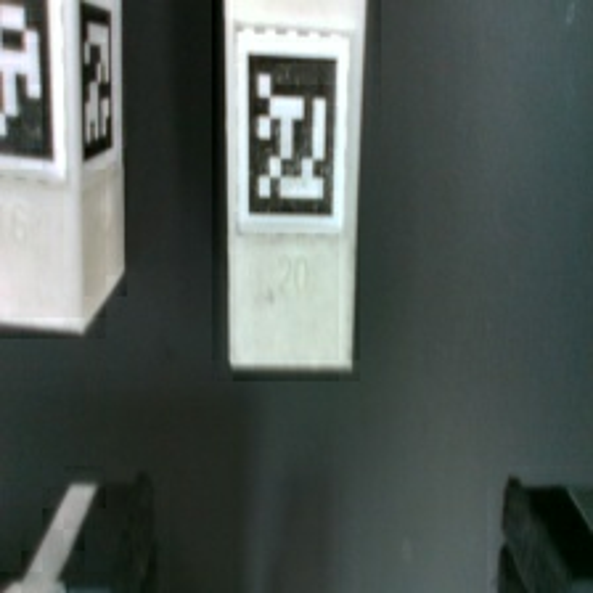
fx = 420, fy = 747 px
Is the spot at pixel (64,297) further away from the camera than the spot at pixel (371,416)?
Answer: no
Looking at this photo, what's the depth of the spot at pixel (464,329)? Use a full sentence.
Answer: From where the picture was taken, the spot at pixel (464,329) is about 14.0 centimeters away.
Camera distance of the spot at pixel (236,477)? Use a full sentence.
Answer: Relative to the camera, the spot at pixel (236,477) sits at a depth of 14.1 centimeters.
